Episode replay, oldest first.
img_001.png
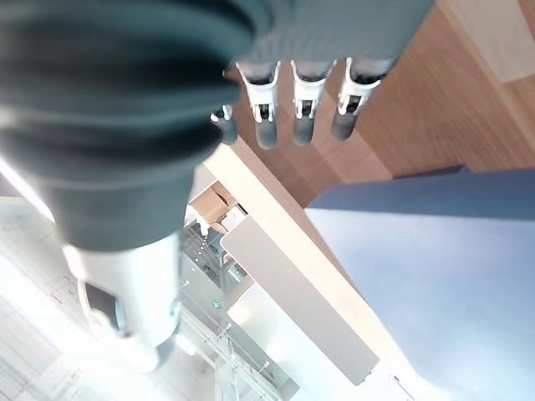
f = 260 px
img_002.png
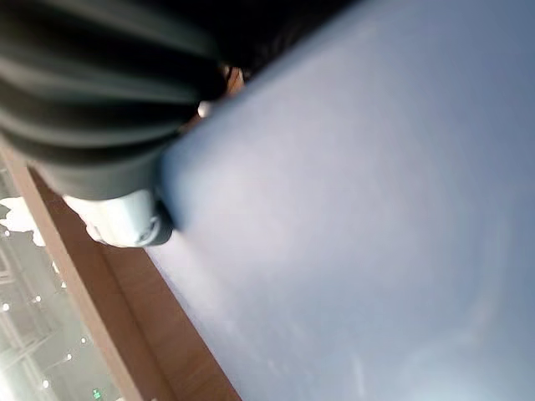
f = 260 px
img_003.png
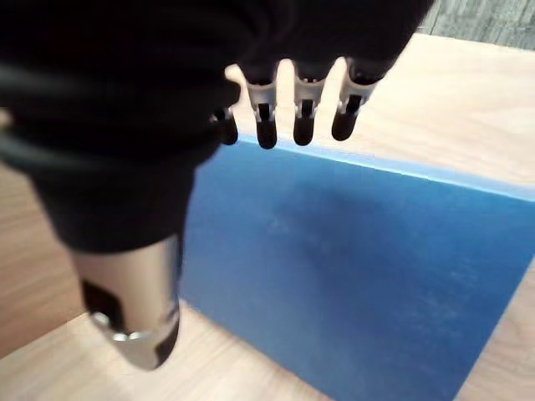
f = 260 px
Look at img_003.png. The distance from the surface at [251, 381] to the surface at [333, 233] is 18.9 cm.
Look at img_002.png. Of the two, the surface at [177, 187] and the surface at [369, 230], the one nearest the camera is the surface at [369, 230].
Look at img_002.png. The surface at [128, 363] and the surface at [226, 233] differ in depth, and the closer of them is the surface at [226, 233].
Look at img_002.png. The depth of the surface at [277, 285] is 7.7 cm.
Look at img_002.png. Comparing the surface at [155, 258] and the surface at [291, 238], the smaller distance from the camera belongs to the surface at [291, 238].
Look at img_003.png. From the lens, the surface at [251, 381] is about 27.5 cm away.
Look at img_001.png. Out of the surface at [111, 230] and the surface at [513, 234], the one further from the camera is the surface at [513, 234].
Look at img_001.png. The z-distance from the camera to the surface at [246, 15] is 6.1 cm.
